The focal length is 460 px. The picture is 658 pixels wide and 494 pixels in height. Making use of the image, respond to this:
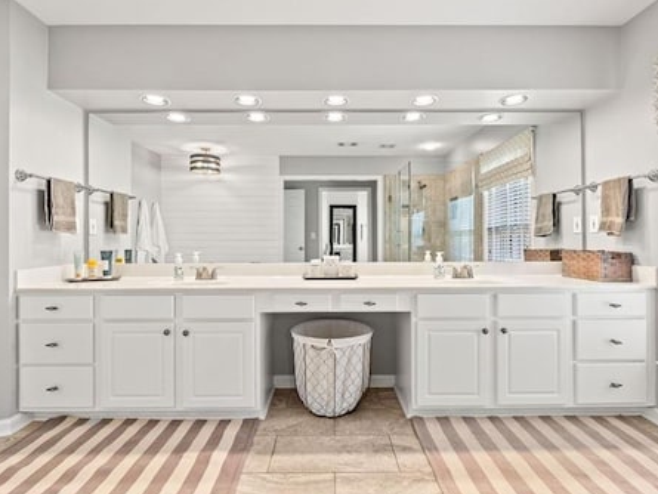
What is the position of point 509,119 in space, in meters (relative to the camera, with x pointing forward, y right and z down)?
(3.04, 1.20, -0.85)

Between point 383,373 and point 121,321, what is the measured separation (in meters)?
1.73

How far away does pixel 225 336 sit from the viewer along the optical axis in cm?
258

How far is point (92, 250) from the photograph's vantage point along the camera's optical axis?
10.3ft

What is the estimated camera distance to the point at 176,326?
2578mm

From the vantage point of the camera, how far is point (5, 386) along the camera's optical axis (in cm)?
250

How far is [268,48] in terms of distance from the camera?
2.71 m

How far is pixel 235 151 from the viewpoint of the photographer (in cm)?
306

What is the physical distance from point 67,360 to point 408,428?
1.91 metres

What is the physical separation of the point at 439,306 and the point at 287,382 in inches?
49.5

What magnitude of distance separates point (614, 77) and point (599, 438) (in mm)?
2055

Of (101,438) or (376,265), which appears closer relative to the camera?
(101,438)

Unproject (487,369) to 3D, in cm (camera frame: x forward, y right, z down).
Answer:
(259, 89, 68)

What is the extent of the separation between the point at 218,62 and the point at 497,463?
2.60 m

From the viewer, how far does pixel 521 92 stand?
2.74 metres

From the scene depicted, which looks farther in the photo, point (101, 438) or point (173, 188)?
point (173, 188)

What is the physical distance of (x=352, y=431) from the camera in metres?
2.50

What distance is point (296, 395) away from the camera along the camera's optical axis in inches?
120

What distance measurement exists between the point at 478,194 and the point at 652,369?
1.40 metres

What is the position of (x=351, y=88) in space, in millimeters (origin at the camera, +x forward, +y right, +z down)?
(2712, 133, -943)

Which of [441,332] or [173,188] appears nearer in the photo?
[441,332]
